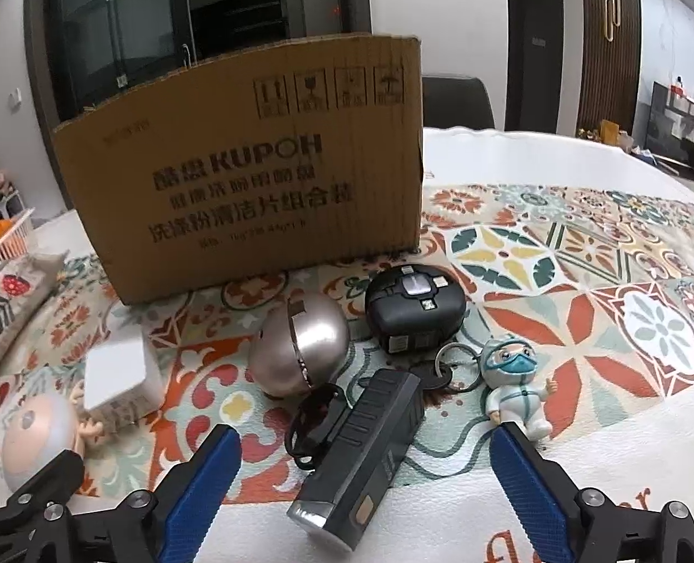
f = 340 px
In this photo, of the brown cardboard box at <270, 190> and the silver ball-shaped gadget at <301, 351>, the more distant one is the brown cardboard box.
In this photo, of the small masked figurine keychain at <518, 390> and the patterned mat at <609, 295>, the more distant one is the patterned mat.
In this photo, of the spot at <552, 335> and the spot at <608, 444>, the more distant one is the spot at <552, 335>.
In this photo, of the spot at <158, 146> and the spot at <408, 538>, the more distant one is the spot at <158, 146>.
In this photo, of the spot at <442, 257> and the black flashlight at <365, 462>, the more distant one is the spot at <442, 257>.
